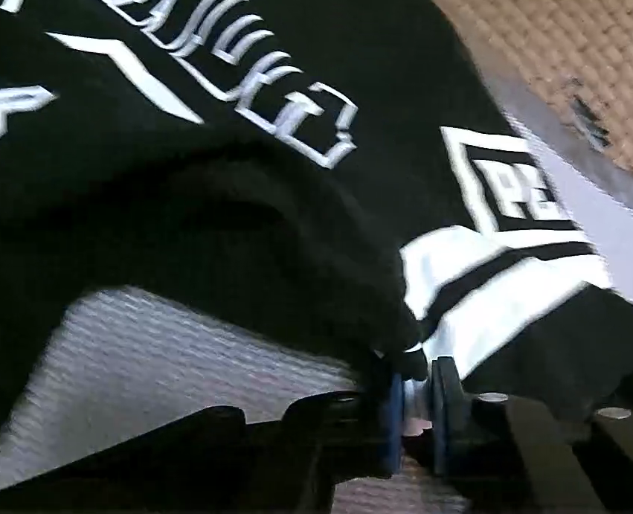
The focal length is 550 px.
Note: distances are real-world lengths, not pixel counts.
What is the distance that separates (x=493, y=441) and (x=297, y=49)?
8.08 inches

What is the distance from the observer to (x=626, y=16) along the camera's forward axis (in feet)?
0.99

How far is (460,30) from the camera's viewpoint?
35.6 centimetres

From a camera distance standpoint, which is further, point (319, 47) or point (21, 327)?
point (319, 47)

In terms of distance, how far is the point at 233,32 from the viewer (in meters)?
0.23

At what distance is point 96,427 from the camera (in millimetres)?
131

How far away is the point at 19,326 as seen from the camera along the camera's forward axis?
0.13m

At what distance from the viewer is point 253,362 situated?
15.7 cm

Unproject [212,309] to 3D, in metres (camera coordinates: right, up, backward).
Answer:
(-0.031, -0.015, -0.161)

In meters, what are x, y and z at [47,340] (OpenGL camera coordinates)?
(-0.073, -0.022, -0.136)

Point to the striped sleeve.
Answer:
[492, 285]

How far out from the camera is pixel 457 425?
91mm

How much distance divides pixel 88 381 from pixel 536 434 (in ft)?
0.36

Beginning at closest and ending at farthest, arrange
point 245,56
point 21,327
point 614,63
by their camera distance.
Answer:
point 21,327 → point 245,56 → point 614,63

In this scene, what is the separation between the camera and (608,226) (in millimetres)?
286

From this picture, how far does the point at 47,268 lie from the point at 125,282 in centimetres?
2.4

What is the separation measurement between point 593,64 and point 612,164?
7.0 centimetres

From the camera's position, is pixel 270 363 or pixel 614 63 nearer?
pixel 270 363
